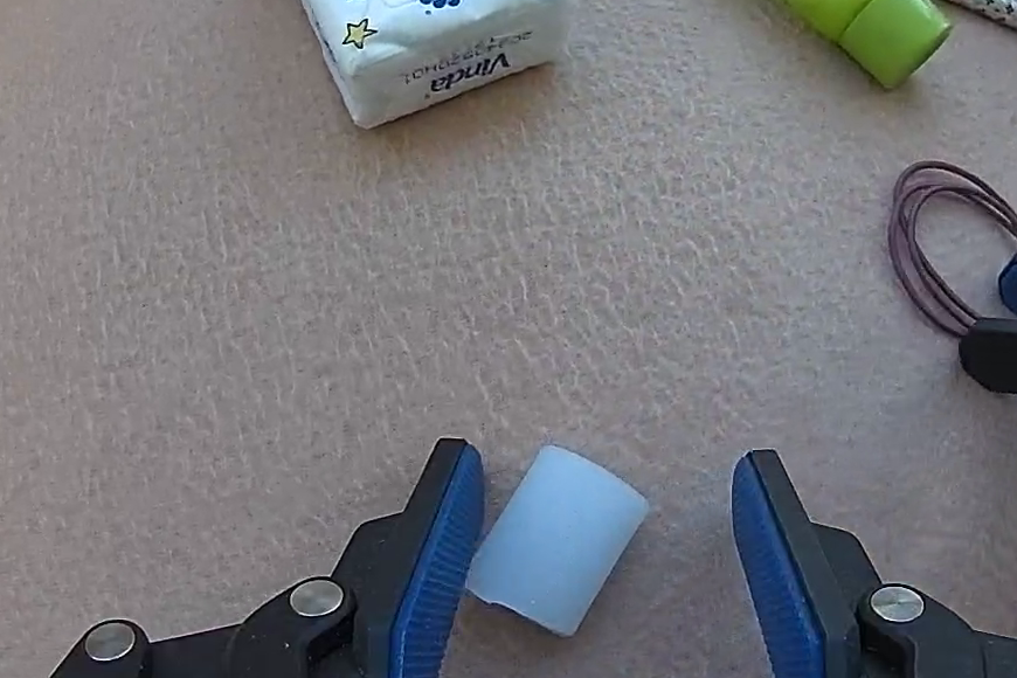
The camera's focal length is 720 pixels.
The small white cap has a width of 0.8 inches.
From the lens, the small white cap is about 4.5 inches away.
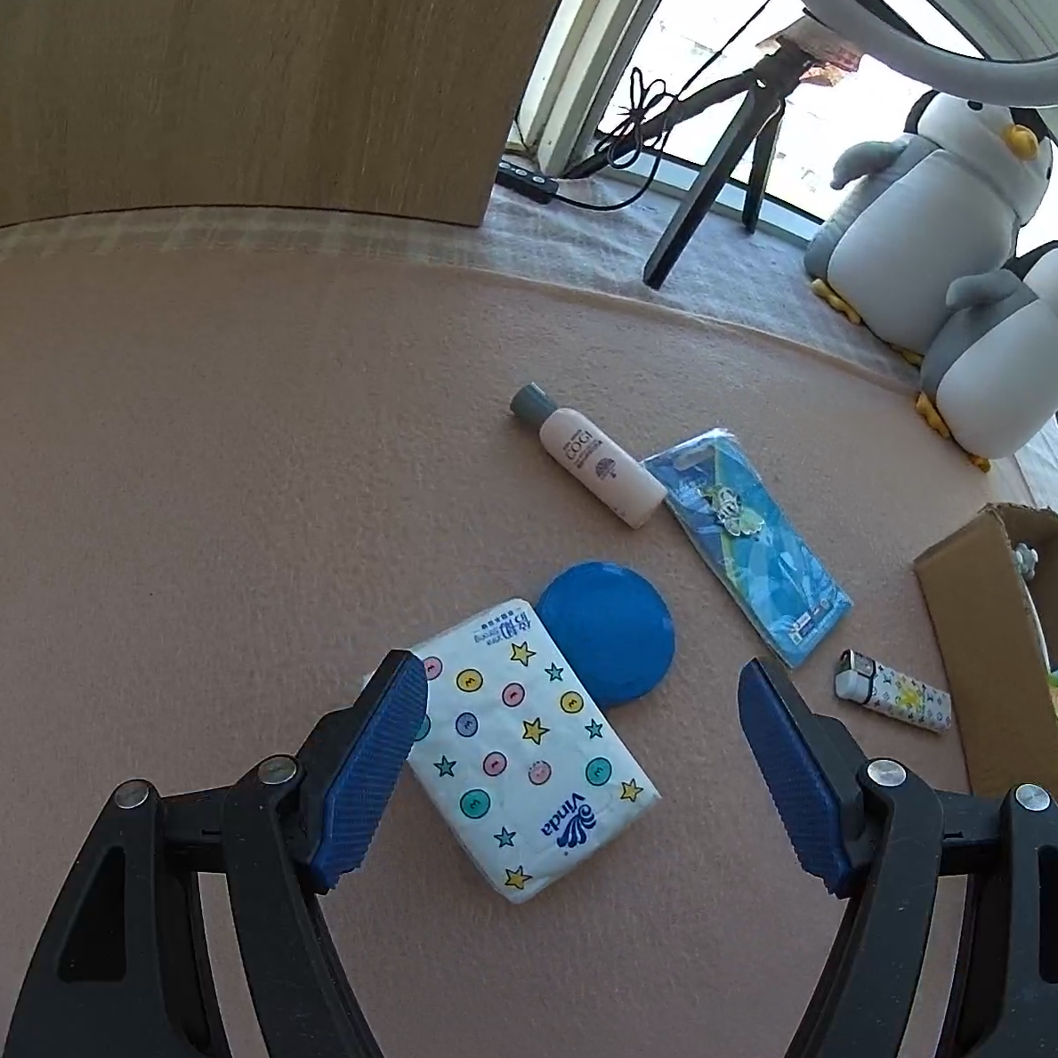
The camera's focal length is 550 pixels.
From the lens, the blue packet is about 9.1 inches away.
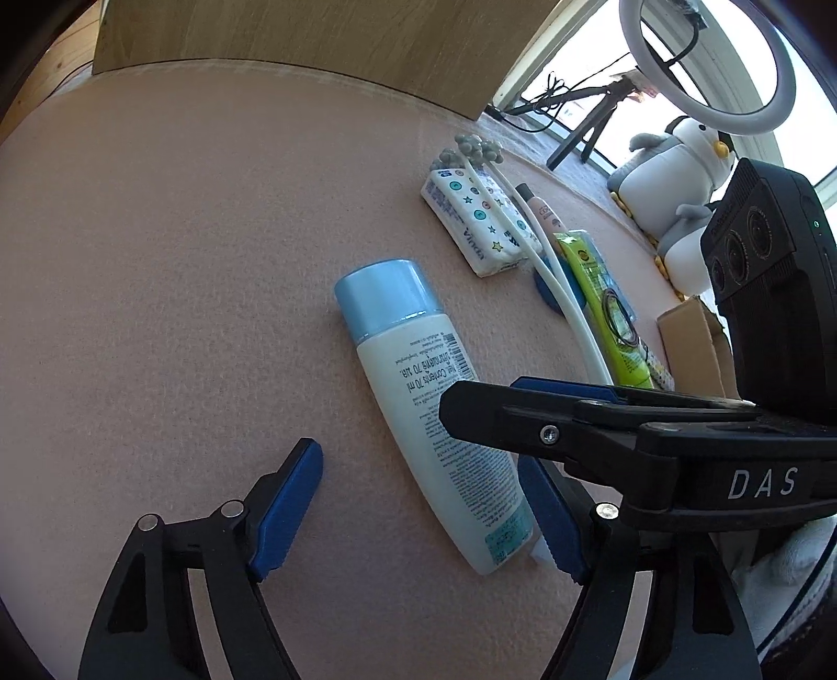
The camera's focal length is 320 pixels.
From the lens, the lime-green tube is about 8.3 inches away.
